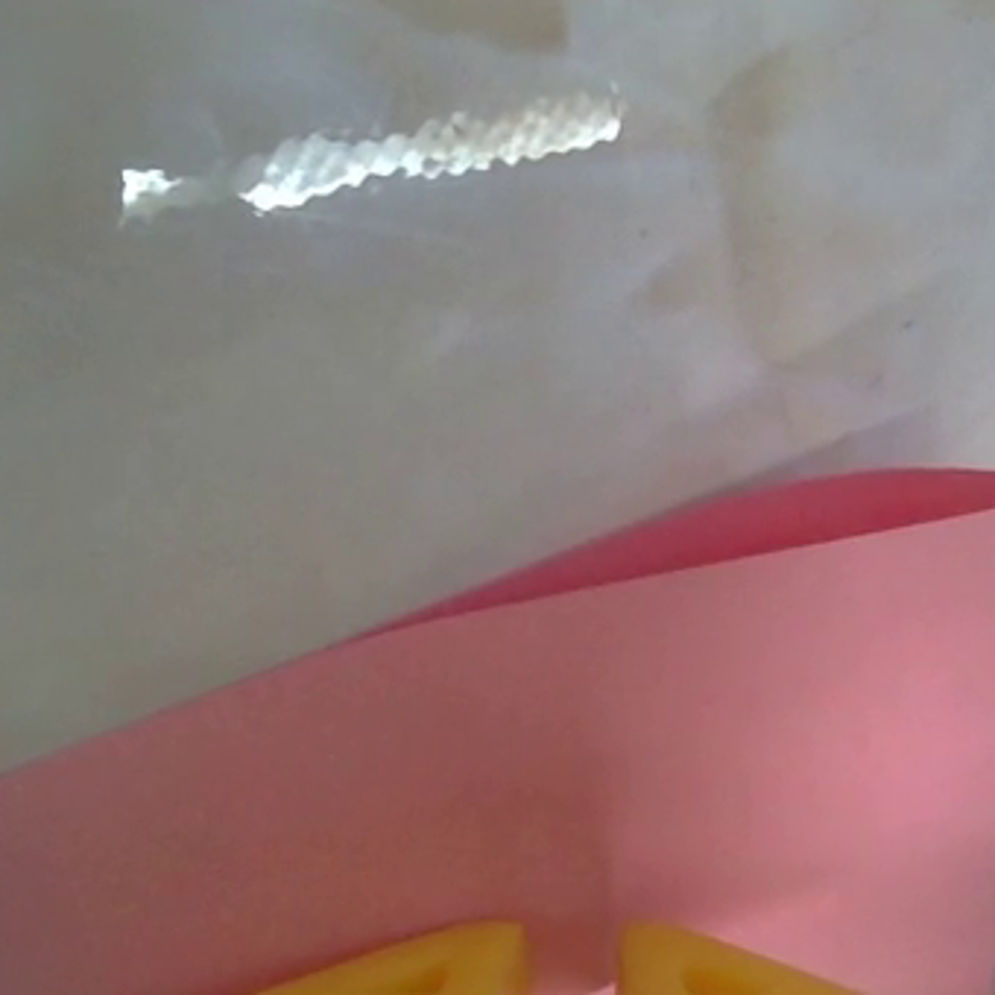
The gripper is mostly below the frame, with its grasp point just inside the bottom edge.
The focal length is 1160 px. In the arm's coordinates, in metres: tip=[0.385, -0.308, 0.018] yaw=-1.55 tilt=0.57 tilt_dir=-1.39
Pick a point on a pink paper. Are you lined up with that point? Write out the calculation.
Pink paper: at (738, 721)
Spot straight below the gripper: (564, 974)
Error right in the image ≈ 0.015 m
Error up in the image ≈ 0.020 m
Image right, in the arm's axes = (cos(yaw), sin(yaw)) = (cos(-1.55), sin(-1.55)) = (0.021, -1.000)
Image up, in the arm's axes = (-sin(yaw), cos(yaw)) = (1.000, 0.021)
Move = error right * image right + error up * image up = 0.015 * (0.021, -1.000) + 0.020 * (1.000, 0.021) = (0.020, -0.015) m
New position = tip + move = (0.385, -0.308) + (0.020, -0.015) = (0.405, -0.323) m
Distance to move = sqrt(0.020^2 + (-0.015)^2) = 0.025 m
Lined up (within 0.02 m)? 0.025 >= 0.02, so no
